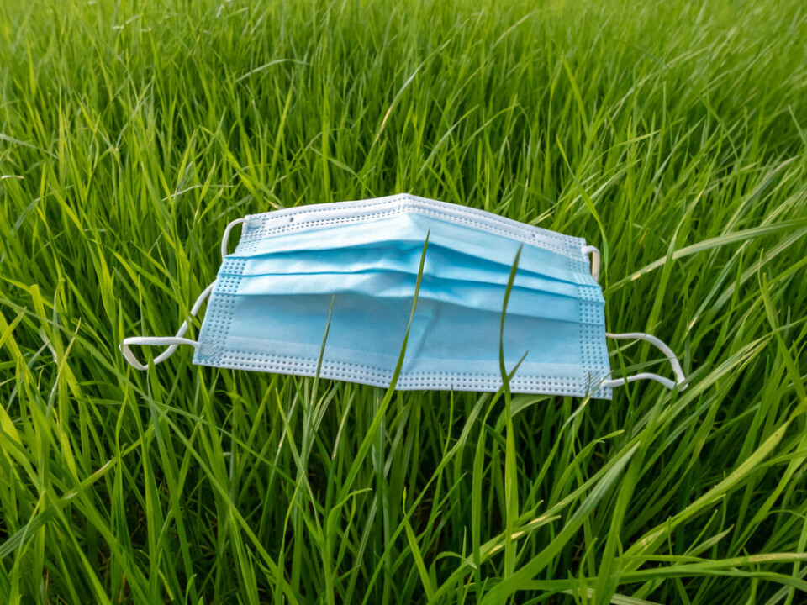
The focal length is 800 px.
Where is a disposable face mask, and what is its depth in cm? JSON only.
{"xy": [377, 300], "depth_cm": 34.0}
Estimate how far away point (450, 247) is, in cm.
35.3
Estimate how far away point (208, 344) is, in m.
0.33
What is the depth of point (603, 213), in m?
0.42
